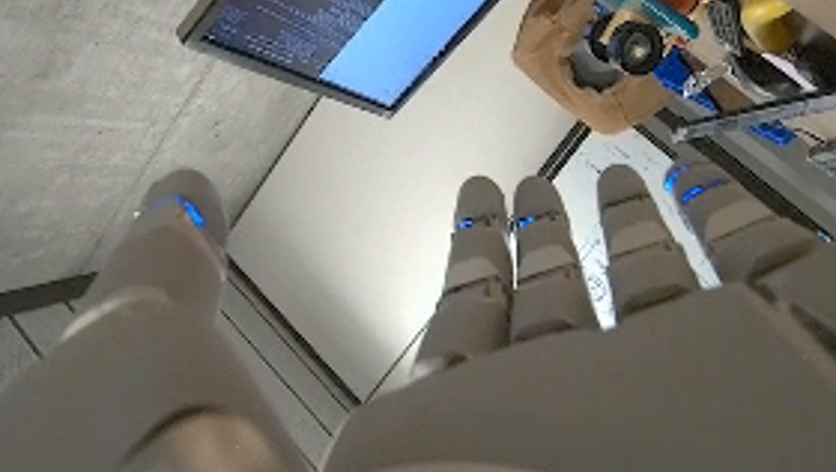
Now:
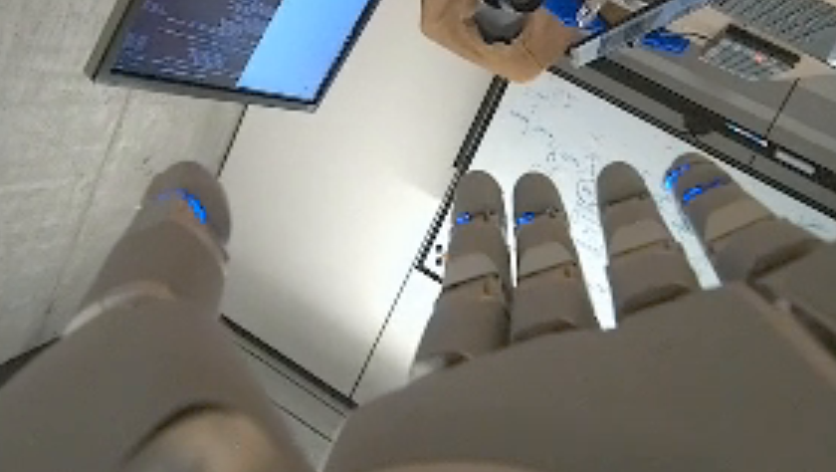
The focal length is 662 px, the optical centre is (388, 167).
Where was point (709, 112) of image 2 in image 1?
[797, 210]
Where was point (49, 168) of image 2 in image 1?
[125, 110]
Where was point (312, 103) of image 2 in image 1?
[389, 108]
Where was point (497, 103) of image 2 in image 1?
[574, 149]
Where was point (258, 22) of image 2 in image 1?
[353, 19]
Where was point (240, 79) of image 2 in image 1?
[325, 71]
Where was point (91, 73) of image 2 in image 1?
[183, 33]
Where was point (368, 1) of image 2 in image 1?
[467, 21]
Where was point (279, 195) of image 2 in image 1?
[336, 187]
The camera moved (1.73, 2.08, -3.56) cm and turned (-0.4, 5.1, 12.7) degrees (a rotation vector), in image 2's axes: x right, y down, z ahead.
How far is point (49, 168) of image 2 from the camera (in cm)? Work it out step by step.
Same point in image 1: (125, 110)
Lens distortion: small
Without the rotation = (125, 110) rotated by (0.4, -5.1, -12.7) degrees = (47, 171)
Parallax in y = 171 - 168 = 3 px, too small to triangulate
Depth by eye: about 180.6 cm
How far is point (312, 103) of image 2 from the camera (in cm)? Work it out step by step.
Same point in image 1: (389, 108)
Lens distortion: small
Without the rotation = (389, 108) rotated by (0.4, -5.1, -12.7) degrees = (317, 111)
Parallax in y = 111 - 103 = 8 px, too small to triangulate
Depth by eye: about 142.2 cm
